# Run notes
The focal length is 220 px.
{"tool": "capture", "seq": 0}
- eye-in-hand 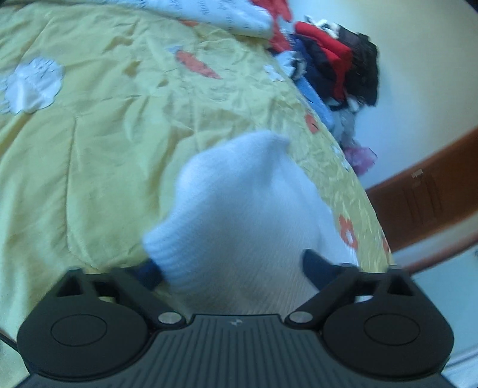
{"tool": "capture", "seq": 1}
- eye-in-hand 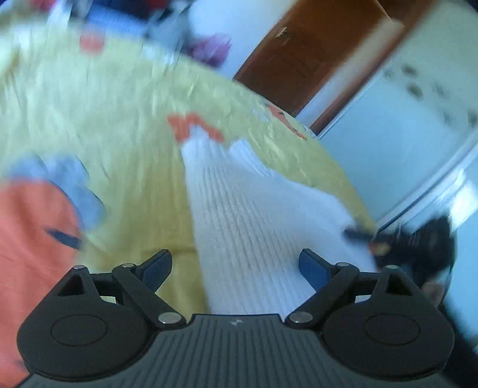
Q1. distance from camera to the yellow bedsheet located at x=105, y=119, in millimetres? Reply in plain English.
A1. Roughly 187 mm from the viewpoint.

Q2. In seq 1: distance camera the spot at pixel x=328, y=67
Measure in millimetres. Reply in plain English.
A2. Depth: 2202 mm.

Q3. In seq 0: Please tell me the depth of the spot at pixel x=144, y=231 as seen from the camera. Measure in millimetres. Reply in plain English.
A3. That's 133 mm.

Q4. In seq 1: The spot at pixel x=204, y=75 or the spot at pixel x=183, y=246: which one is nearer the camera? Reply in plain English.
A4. Pretty sure it's the spot at pixel x=183, y=246.

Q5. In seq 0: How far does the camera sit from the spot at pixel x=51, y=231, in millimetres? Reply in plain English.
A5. 91 mm.

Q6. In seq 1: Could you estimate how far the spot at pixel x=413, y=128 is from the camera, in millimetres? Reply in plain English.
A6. Roughly 791 mm from the viewpoint.

